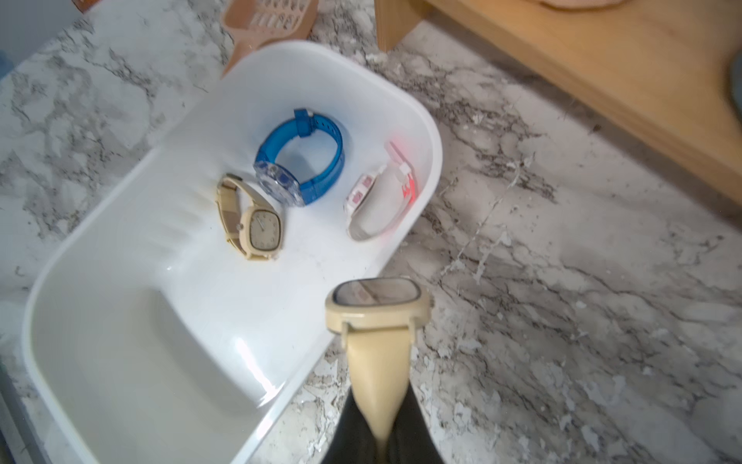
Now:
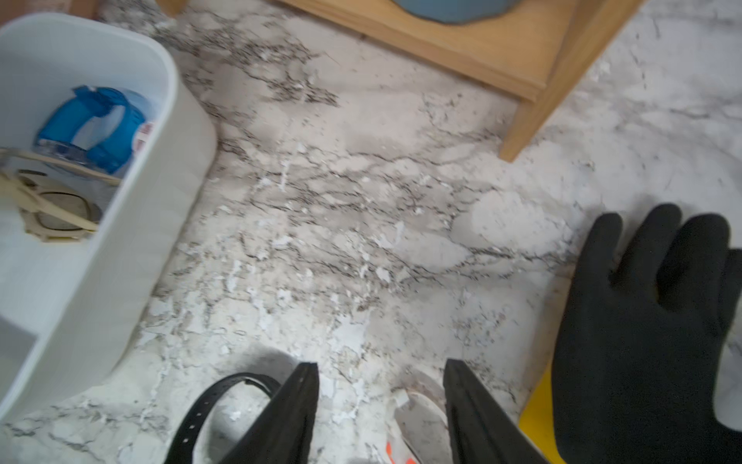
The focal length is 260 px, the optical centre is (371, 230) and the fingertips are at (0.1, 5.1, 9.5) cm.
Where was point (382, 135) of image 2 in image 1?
[608, 257]
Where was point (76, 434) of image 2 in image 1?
out of view
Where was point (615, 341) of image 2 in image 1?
out of view
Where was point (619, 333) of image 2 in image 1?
out of view
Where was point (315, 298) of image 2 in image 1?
[499, 432]
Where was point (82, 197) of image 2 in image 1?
[277, 216]
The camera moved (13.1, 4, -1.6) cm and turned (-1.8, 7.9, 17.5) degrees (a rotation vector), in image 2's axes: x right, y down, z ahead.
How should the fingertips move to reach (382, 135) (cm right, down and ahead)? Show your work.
Match in image 1: (608, 257)
Lens distortion: small
Corrected for the turn = (608, 257) rotated by (1.8, -7.9, -17.5) degrees = (546, 187)
Parallax in x = 546 - 382 = 164 px
Pixels from centre = 546 - 371 = 175 px
Depth = (focal length · move right - pixels from centre · move ahead) / parallax = (260 · 13.1 - 175 · (-1.6)) / 164 = (3406 - (-280)) / 164 = 3686 / 164 = 22.5 cm
Right of the camera ≈ 0.9 cm
Down from the camera ≈ -7.6 cm
Offset = (right, down, depth) - fingertips = (0.9, -7.6, 22.5) - (0.1, 5.1, 9.5) = (0.8, -12.7, 13.0) cm
Between the fingers? no
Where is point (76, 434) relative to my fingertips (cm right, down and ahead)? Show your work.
Match in image 1: out of view, so can't triangulate
Depth by eye ≈ 18.0 cm
Right of the camera ≈ -20.5 cm
Down from the camera ≈ 13.2 cm
Offset = (right, down, depth) - fingertips = (-20.5, 13.2, 18.0) - (0.1, 5.1, 9.5) = (-20.6, 8.1, 8.5) cm
Between the fingers? no
